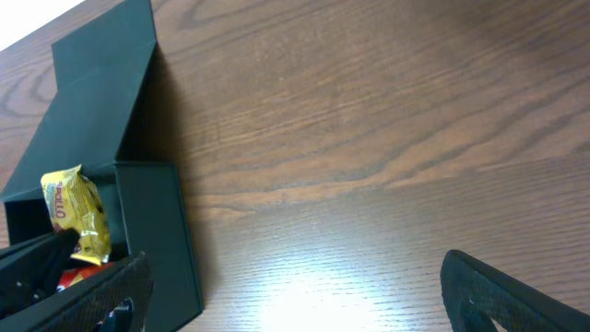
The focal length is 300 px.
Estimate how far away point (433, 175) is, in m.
0.26
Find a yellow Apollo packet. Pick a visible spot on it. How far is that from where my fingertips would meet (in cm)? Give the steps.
Where the fingertips would meet: pixel (291, 274), depth ≈ 9.5 cm
Yellow Apollo packet: pixel (70, 193), depth ≈ 30.3 cm
Forward = object depth − fingertip depth = 30.3 − 9.5 = 20.8 cm
Right of the fingertips ≈ -22.7 cm
Down from the fingertips ≈ -0.5 cm
Distance = √(forward² + right² + down²) = √(20.8² + (-22.7)² + (-0.5)²) = 30.8 cm
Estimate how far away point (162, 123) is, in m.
0.38
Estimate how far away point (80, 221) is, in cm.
31.1
